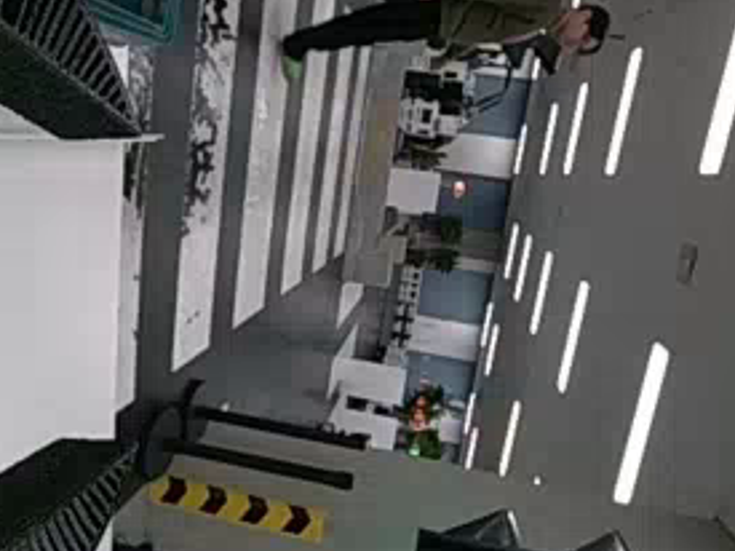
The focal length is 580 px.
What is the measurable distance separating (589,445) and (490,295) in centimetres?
667.4

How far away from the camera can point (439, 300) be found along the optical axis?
39.189 feet

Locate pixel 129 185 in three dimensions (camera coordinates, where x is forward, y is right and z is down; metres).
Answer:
(1.982, -0.826, -0.311)

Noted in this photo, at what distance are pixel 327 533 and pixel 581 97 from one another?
759.4 centimetres

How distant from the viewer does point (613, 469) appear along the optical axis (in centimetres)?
453.9

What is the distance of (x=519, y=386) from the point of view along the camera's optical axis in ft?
29.545

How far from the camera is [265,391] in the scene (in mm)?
4277

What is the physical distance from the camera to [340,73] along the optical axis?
4916 millimetres

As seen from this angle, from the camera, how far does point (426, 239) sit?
1187.3cm

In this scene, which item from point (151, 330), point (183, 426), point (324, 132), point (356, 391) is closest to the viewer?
point (151, 330)

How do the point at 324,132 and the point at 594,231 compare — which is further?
the point at 594,231

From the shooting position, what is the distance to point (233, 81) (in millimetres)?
2745

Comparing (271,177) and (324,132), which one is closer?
(271,177)

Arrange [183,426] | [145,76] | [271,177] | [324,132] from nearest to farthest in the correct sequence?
[145,76], [183,426], [271,177], [324,132]

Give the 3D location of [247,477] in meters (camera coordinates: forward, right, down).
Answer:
(2.658, -0.562, 0.943)

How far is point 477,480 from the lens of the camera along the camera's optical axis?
300.6 cm

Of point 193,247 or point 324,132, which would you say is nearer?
point 193,247

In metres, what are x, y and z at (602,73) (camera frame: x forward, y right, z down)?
(7.365, 2.921, -2.516)

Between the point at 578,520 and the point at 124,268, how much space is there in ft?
7.694

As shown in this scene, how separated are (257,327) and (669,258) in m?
2.951

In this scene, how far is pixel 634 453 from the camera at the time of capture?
412.3 cm

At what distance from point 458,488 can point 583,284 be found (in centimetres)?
415.0

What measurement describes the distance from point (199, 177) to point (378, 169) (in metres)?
5.015
